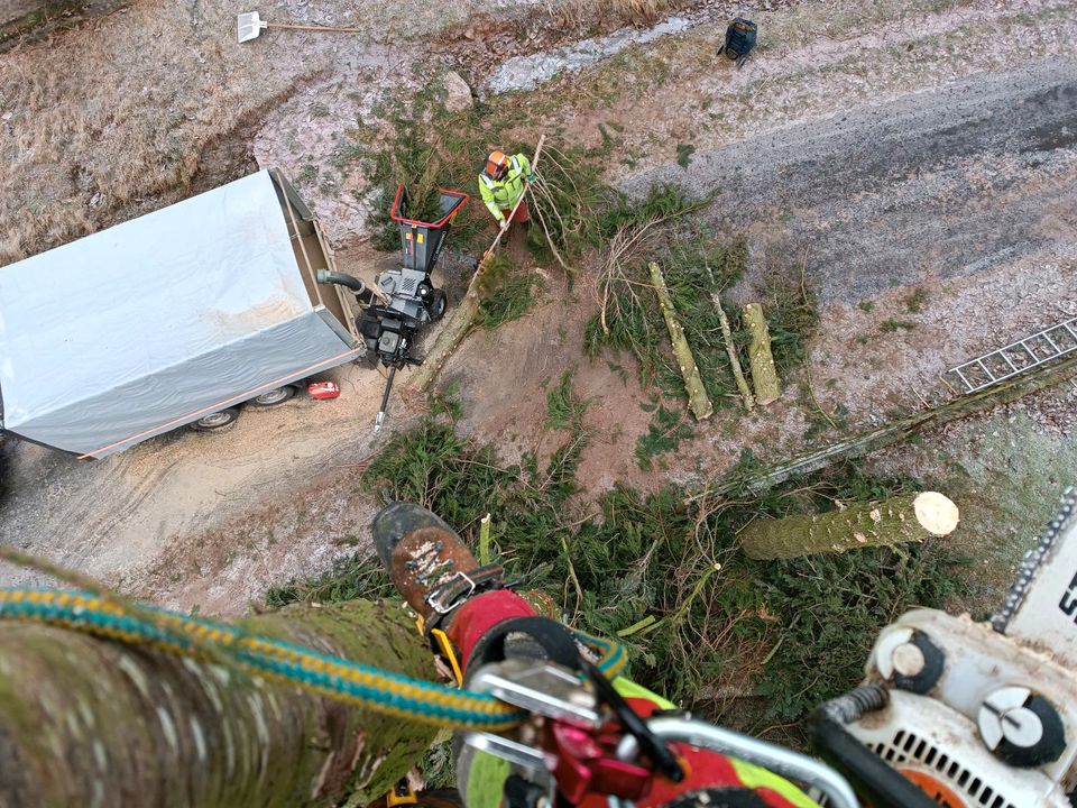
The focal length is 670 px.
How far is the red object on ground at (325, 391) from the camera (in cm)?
787.1
